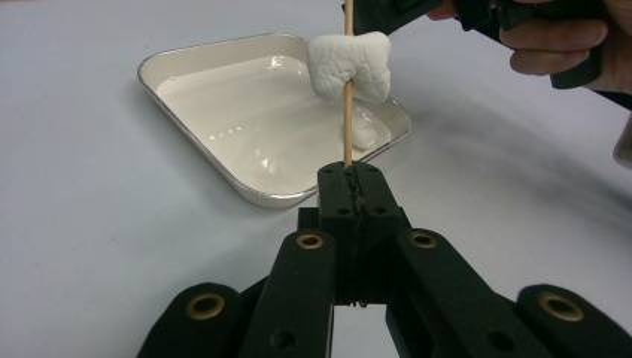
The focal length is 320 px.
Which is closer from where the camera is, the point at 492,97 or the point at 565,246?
the point at 565,246

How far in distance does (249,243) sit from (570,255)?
0.207 m

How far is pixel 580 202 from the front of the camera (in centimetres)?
25.3

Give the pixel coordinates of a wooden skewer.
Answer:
(346, 130)

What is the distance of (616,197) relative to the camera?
0.269 metres

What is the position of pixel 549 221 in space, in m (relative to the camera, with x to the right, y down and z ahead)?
(0.166, 0.030, 0.229)

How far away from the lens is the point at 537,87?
1.281 feet

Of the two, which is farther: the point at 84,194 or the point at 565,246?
the point at 565,246

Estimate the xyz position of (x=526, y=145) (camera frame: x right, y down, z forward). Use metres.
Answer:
(0.192, -0.031, 0.294)

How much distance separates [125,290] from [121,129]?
0.341 ft

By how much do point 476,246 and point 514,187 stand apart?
0.270ft

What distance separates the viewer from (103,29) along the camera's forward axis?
0.857 feet

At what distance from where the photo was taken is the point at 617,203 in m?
0.264

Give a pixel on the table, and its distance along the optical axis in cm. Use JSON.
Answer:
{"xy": [90, 224], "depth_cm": 15.0}

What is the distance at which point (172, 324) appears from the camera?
50 millimetres

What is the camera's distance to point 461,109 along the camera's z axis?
0.309 m

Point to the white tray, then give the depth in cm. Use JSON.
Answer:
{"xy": [201, 63], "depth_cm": 24.6}

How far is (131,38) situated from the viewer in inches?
10.32

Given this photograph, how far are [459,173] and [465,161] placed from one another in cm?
1.9

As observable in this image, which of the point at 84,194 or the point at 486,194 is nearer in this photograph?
the point at 84,194
